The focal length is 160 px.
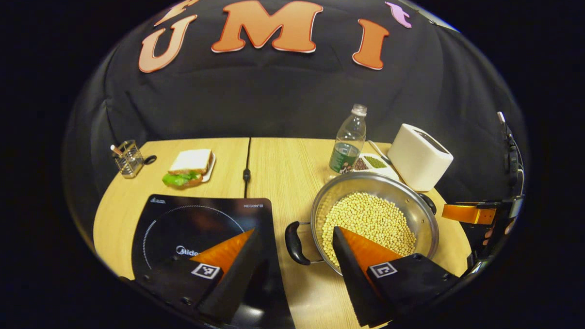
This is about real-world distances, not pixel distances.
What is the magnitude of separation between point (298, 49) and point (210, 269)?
59.5 cm

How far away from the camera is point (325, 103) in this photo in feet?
1.726

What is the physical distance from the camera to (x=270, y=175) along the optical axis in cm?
38.5

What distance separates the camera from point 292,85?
48.2 cm

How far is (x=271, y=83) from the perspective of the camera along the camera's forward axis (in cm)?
47.5

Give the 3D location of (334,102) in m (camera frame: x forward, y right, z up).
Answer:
(0.520, 0.159, 0.263)

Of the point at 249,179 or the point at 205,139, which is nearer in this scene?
the point at 249,179

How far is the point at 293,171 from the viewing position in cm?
40.7

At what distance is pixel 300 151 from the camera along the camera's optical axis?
48.8 centimetres

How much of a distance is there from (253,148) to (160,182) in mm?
321

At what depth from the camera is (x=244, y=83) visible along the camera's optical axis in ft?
1.521

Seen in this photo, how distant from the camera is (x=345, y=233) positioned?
12.9cm

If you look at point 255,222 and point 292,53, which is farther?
point 292,53

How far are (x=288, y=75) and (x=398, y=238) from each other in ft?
2.008

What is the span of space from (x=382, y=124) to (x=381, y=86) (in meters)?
0.188

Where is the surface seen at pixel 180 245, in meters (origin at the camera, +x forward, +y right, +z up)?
(0.158, -0.171, -0.141)

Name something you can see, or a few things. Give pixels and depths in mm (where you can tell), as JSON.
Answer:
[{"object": "small plate", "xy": [209, 172], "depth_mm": 357}, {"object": "small wire basket", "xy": [127, 158]}, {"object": "pale wooden table", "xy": [283, 166], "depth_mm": 419}, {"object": "flat black induction cooktop", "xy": [191, 224], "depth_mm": 194}]

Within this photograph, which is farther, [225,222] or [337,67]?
[337,67]
